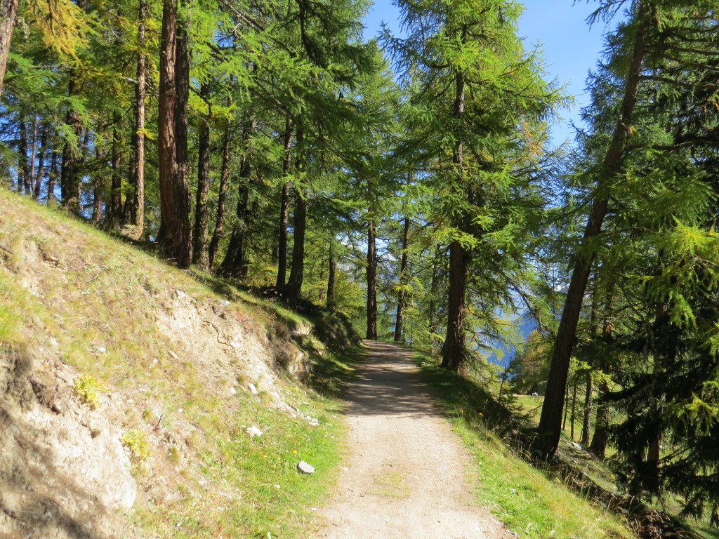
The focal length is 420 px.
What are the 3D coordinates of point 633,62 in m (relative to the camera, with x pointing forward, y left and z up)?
(9.59, -6.21, 4.68)

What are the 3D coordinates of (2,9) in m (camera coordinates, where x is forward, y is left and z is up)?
(6.36, 5.37, 3.91)

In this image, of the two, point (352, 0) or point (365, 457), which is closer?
point (365, 457)

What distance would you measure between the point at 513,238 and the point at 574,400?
512cm

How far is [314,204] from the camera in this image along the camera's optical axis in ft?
55.1

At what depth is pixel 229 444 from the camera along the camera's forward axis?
5.82m

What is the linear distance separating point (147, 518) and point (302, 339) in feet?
29.8

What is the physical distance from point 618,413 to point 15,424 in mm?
12734

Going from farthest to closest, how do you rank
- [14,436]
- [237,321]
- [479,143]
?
[479,143] > [237,321] > [14,436]

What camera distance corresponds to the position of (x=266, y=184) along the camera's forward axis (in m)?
18.5

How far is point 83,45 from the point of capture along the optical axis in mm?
9219

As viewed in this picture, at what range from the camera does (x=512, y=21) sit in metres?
11.8

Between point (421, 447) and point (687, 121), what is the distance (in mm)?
10320

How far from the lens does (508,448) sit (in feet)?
28.5

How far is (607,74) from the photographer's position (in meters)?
13.2

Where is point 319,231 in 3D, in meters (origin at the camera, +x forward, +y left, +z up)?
(20.41, 1.95, 1.85)

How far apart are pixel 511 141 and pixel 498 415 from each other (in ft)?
27.4

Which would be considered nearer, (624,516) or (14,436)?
(14,436)

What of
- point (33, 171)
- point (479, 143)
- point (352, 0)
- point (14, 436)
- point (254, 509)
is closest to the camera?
point (14, 436)

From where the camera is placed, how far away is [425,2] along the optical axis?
12086 mm

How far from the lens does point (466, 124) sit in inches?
484

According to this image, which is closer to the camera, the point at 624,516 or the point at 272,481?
the point at 272,481

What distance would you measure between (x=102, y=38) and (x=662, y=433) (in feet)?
58.5
